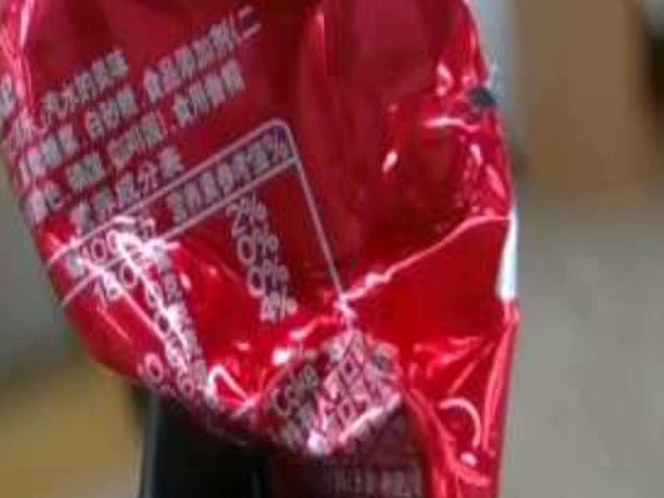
1. Estimate depth: point (570, 407). Give it in metres.
About 1.16 m
2. Distance from camera: which is greater, point (640, 101) or point (546, 340)?
Point (640, 101)
3. Find the distance between point (585, 326) and the camera. Give it in metres.
About 1.37 m
4. So how far away from us is point (604, 243) in this picture, in metres?
About 1.67 m
5. Any idea how far point (546, 340) is from point (604, 243), in metres?
About 0.38 m
